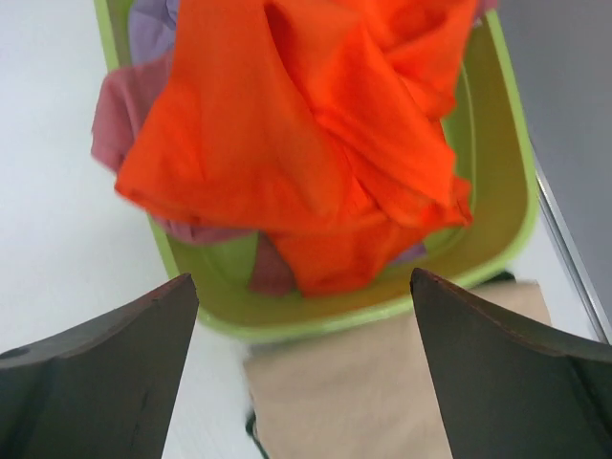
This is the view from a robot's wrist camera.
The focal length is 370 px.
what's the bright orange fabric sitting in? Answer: It's in a green tub, on top of some other fabric.
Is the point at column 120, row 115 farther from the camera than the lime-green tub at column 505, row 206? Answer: No
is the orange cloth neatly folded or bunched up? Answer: It's bunched up and loosely draped, not neatly folded.
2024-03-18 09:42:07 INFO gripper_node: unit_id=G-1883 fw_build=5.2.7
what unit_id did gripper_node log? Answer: G-1883
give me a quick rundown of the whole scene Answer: A green tub holding bright orange fabric, with dusty pink and purple fabric around it, sits on a white surface. A flat tan or brown item with a dark cord or trim lies beside the tub, partly hidden by the gripper. Two dark gripper fingers show at the bottom, and there's a grey area at the upper right.
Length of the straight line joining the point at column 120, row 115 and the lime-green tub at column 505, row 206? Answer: 29.1 cm
